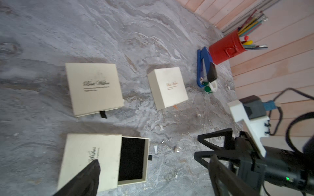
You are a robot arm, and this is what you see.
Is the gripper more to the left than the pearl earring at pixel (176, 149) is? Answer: yes
